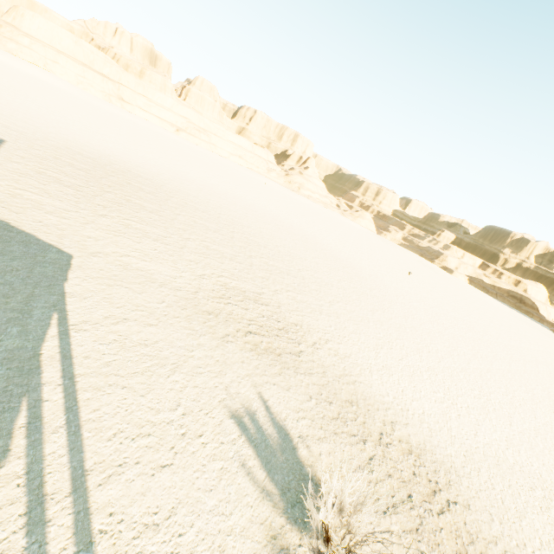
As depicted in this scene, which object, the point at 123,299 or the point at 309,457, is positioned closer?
the point at 309,457

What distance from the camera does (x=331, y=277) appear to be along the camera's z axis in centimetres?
2023

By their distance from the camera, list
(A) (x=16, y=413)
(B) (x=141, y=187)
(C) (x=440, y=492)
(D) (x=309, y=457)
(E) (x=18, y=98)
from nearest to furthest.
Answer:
(A) (x=16, y=413) → (D) (x=309, y=457) → (C) (x=440, y=492) → (B) (x=141, y=187) → (E) (x=18, y=98)

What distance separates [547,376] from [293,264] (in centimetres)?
2484

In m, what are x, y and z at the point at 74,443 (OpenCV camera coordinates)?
(-3.19, 2.63, 4.37)

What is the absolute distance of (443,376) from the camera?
44.4 ft

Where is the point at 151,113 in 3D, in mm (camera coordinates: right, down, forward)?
(-33444, -43627, 74062)

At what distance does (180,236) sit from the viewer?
13.9 metres

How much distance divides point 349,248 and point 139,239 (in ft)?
101

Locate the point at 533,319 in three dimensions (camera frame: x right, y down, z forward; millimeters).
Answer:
(66365, 11079, 71625)

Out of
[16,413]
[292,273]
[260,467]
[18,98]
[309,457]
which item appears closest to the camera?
[16,413]

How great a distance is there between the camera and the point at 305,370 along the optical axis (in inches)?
346

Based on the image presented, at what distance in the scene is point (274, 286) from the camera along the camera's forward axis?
544 inches

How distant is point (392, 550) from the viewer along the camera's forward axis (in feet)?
16.8

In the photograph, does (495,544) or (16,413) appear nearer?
(16,413)

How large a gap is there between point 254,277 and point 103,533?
34.8ft

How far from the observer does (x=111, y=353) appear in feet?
20.0

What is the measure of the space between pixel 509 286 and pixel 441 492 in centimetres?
9571

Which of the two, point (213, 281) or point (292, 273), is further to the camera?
point (292, 273)

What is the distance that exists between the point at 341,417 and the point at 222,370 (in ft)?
11.7

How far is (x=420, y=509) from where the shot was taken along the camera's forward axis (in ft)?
20.4

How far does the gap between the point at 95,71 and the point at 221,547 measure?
293ft

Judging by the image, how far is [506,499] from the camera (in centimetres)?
778
